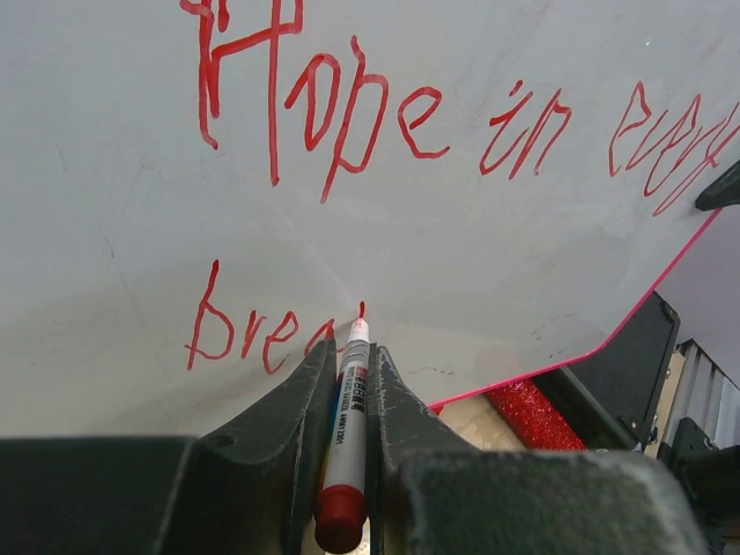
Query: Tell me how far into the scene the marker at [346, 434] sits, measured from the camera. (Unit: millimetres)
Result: 99
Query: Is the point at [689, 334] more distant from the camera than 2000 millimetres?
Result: No.
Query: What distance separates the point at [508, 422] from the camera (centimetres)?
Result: 39.4
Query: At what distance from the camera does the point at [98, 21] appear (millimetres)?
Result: 97
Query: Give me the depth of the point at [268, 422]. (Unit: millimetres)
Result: 81
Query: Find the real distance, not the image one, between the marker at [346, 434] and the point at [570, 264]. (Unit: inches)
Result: 8.3
